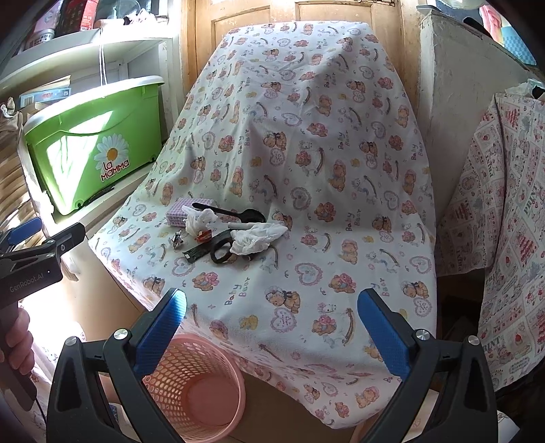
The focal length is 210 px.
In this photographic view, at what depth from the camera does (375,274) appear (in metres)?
0.24

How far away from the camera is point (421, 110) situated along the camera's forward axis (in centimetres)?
33.1

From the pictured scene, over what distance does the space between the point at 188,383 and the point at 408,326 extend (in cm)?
61.1

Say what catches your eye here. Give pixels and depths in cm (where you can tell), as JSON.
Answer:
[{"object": "purple checked packet", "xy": [182, 211]}, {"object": "small foil wrapper", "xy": [177, 241], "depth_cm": 28.6}, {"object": "red scrap", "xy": [204, 234], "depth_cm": 27.7}, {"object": "pink mesh basket", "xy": [193, 381]}, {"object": "bear-print cloth", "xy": [306, 190], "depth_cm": 31.6}, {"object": "black spoon", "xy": [231, 212], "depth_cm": 31.6}]

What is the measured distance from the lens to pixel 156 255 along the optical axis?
27.3 cm

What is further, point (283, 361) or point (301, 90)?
point (301, 90)

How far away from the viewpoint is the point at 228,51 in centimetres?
37.1

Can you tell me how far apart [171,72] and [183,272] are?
600 millimetres

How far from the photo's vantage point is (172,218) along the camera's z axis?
31.4cm

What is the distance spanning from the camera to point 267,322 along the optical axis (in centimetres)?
19.2

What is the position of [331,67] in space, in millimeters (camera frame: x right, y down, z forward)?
(113, -308, 298)

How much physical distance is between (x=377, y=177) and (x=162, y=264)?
360 mm

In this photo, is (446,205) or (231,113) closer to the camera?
(231,113)

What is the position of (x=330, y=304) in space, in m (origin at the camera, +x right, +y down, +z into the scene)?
(0.063, 0.081, 0.209)

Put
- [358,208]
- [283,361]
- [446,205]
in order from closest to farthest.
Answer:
[283,361]
[358,208]
[446,205]

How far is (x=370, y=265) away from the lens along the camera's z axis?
0.25m

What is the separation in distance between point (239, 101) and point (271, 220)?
0.22 meters

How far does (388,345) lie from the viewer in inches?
2.71
